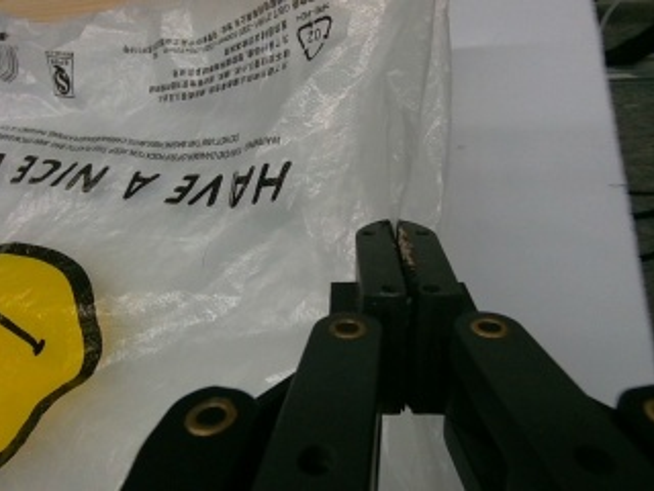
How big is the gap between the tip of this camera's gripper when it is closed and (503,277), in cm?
5.5

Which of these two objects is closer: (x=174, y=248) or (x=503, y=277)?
(x=503, y=277)

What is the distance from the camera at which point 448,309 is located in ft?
0.264

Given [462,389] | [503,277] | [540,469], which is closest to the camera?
[540,469]

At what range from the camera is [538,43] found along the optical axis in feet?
0.652

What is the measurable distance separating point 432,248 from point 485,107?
0.114 m

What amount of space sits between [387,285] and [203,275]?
108mm

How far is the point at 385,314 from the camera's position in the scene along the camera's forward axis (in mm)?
82

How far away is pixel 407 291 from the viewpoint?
88 mm

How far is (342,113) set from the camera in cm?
19.3

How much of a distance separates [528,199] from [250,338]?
0.109 meters

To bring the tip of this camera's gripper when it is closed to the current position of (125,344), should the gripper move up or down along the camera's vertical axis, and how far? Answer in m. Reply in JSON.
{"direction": "down", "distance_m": 0.028}

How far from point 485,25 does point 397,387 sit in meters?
0.197

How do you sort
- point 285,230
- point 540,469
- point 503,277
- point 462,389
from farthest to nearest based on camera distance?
point 285,230
point 503,277
point 462,389
point 540,469

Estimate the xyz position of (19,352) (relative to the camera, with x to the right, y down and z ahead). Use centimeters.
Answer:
(-10.8, 3.8, 16.1)

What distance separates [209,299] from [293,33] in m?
0.133

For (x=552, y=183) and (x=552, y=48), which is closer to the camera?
(x=552, y=183)

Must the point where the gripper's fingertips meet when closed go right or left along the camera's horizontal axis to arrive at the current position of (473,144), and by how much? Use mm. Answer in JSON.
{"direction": "right", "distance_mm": 44}

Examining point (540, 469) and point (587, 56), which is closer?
point (540, 469)

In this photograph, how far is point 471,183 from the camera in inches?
6.49

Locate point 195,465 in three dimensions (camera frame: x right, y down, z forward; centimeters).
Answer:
(-1.6, 2.6, 5.3)

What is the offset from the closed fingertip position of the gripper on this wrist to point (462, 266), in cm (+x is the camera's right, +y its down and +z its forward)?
(3.2, -0.1, 3.9)

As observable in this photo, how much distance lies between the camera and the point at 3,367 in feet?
0.521

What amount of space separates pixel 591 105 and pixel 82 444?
0.739 ft

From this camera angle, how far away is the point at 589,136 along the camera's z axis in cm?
16.7

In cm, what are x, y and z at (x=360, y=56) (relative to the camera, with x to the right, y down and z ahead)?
(1.6, -8.6, 20.1)

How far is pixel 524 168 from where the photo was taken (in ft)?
0.538
